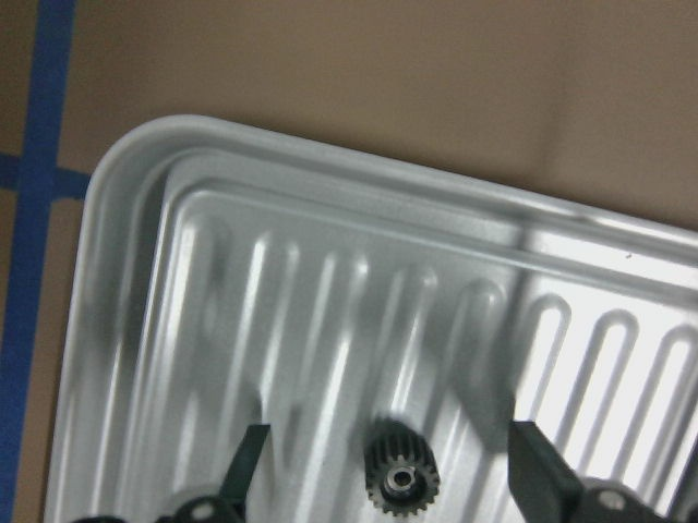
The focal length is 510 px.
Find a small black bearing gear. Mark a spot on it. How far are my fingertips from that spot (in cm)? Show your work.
Where the fingertips would meet: pixel (388, 444), depth ≈ 16.0 cm
Small black bearing gear: pixel (404, 479), depth ≈ 15.0 cm
Forward = object depth - fingertip depth = 15.0 - 16.0 = -1.0 cm
Right of the fingertips ≈ 0.4 cm
Down from the fingertips ≈ 0.7 cm
Distance = √(forward² + right² + down²) = √((-1.0)² + 0.4² + 0.7²) = 1.3 cm
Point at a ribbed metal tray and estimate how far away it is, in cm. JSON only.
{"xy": [307, 288], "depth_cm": 14.7}
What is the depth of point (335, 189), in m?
0.141
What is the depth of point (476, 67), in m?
0.136
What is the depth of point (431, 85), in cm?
13.7
